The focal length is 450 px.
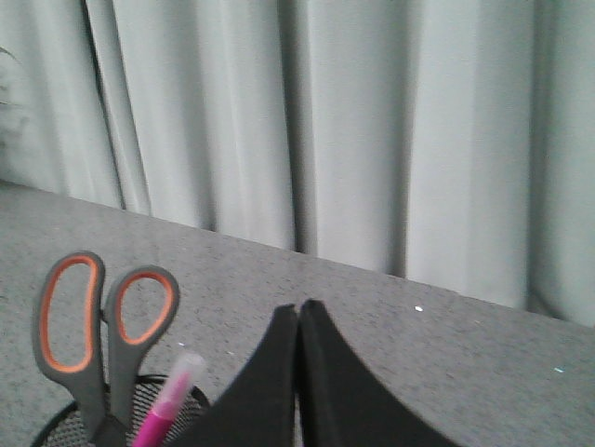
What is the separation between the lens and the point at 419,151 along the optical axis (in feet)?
1.589

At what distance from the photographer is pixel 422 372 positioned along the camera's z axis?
1.309 ft

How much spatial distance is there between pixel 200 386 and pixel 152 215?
1.358 feet

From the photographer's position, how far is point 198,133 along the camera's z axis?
661 millimetres

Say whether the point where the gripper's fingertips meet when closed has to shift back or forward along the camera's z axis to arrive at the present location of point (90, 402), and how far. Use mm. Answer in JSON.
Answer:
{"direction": "forward", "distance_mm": 129}

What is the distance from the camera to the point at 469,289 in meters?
0.501

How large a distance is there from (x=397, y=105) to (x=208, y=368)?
332mm

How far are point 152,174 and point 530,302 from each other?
0.538m

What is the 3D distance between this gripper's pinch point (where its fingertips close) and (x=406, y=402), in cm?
29.2

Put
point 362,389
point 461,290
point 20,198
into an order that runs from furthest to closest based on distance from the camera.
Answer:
point 20,198 → point 461,290 → point 362,389

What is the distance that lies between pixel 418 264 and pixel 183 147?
0.366 metres

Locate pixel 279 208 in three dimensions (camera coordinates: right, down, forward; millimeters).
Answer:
(-29, -8, 601)

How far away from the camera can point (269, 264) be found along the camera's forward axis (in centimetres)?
57.9

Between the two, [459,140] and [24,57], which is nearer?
[459,140]

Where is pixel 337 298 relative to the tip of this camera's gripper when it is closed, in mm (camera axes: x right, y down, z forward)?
(39, 63, 391)

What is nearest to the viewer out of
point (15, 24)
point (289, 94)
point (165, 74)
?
point (289, 94)

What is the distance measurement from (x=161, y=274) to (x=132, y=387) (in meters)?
0.065

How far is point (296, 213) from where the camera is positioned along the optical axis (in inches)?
24.33

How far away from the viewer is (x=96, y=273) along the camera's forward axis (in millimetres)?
261

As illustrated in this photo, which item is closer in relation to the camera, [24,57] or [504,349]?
[504,349]

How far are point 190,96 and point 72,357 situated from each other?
0.370m

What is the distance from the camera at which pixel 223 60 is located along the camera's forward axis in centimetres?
60.9

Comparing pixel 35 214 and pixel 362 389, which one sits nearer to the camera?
pixel 362 389

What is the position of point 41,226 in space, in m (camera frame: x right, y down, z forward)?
(-0.401, 0.020, 0.710)

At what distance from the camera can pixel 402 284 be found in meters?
0.532

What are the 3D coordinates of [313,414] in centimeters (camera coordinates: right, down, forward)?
(0.2, 3.2, 7.4)

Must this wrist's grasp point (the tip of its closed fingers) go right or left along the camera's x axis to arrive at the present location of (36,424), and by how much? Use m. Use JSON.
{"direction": "left", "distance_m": 0.206}
